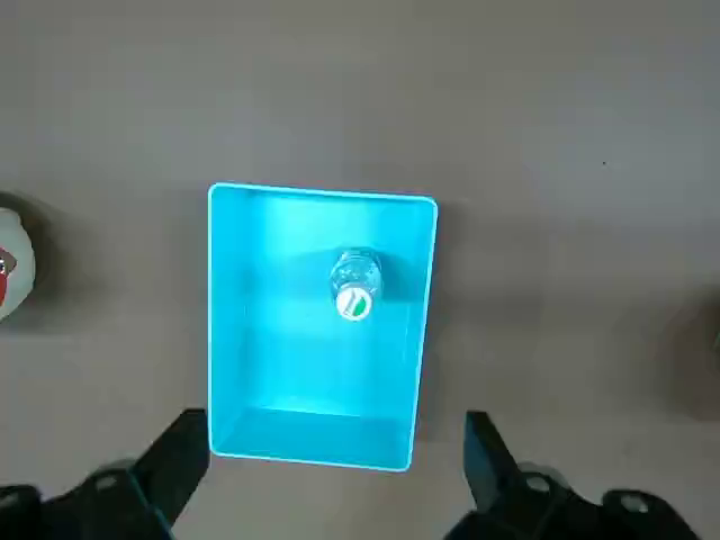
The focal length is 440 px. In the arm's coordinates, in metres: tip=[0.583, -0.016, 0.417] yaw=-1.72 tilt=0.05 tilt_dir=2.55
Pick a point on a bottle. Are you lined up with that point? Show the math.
Bottle: pixel (358, 285)
Going straight down, the gripper lands at: (364, 278)
Offset right in the image ≈ -0.005 m
Offset up in the image ≈ -0.004 m
Image right, in the arm's axes = (cos(yaw), sin(yaw)) = (cos(-1.72), sin(-1.72)) = (-0.149, -0.989)
Image up, in the arm's axes = (-sin(yaw), cos(yaw)) = (0.989, -0.149)
Move = offset right · image right + offset up · image up = -0.005 · (-0.149, -0.989) + (-0.004) · (0.989, -0.149) = (-0.003, 0.006) m
Target = tip + move = (0.583, -0.016) + (-0.003, 0.006) = (0.580, -0.010) m
Distance to move = √((-0.003)² + 0.006²) = 0.007 m
Lined up (within 0.02 m)? 0.007 < 0.02, so yes
